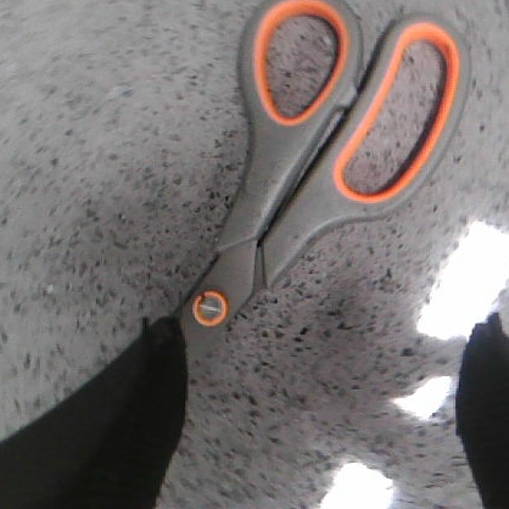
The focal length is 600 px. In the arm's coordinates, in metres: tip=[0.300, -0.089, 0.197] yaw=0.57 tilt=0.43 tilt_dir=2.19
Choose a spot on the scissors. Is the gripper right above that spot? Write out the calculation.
Scissors: at (296, 193)
Spot straight below the gripper: (325, 310)
Offset right in the image ≈ -0.011 m
Offset up in the image ≈ 0.039 m
Image right, in the arm's axes = (cos(yaw), sin(yaw)) = (cos(0.57), sin(0.57)) = (0.842, 0.540)
Image up, in the arm's axes = (-sin(yaw), cos(yaw)) = (-0.540, 0.842)
Move = offset right * image right + offset up * image up = -0.011 * (0.842, 0.540) + 0.039 * (-0.540, 0.842) = (-0.030, 0.027) m
Target = tip + move = (0.300, -0.089) + (-0.030, 0.027) = (0.270, -0.062) m
Distance to move = sqrt((-0.030)^2 + 0.027^2) = 0.040 m
Lined up (within 0.02 m)? 0.040 >= 0.02, so no
